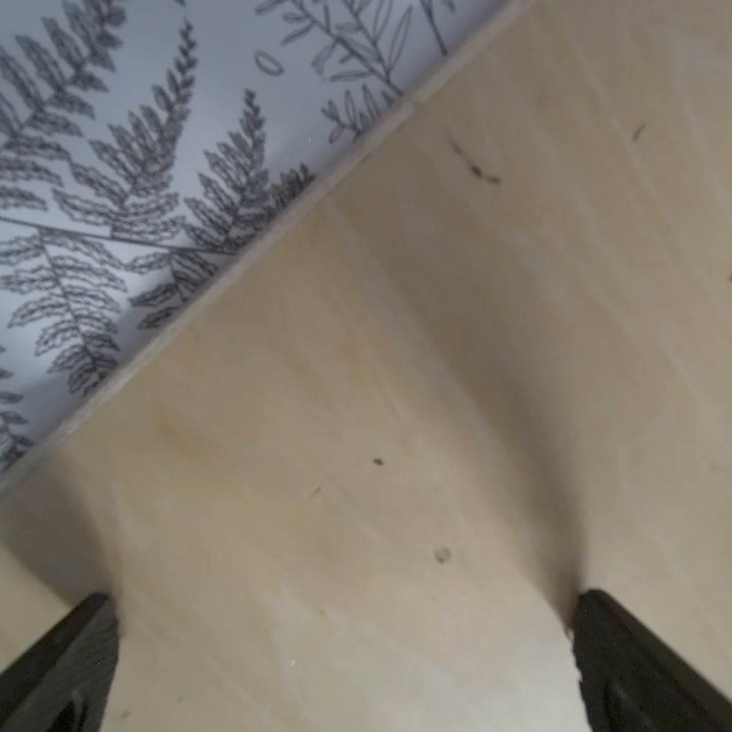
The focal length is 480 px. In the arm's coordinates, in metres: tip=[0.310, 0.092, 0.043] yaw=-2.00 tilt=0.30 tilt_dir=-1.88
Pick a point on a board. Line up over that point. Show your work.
Board: pixel (608, 342)
Where the gripper would land: (327, 566)
Gap right in the picture ≈ 0.058 m
Gap up in the picture ≈ 0.044 m
Picture right, in the arm's axes = (cos(yaw), sin(yaw)) = (cos(-2.00), sin(-2.00)) = (-0.416, -0.909)
Picture up, in the arm's axes = (-sin(yaw), cos(yaw)) = (0.909, -0.416)
Move = gap right * picture right + gap up * picture up = 0.058 * (-0.416, -0.909) + 0.044 * (0.909, -0.416) = (0.016, -0.071) m
Goal = tip + move = (0.310, 0.092) + (0.016, -0.071) = (0.326, 0.021) m
Distance to move = sqrt(0.016^2 + (-0.071)^2) = 0.073 m
Lined up before moving (within 0.02 m)? 0.073 >= 0.02, so no
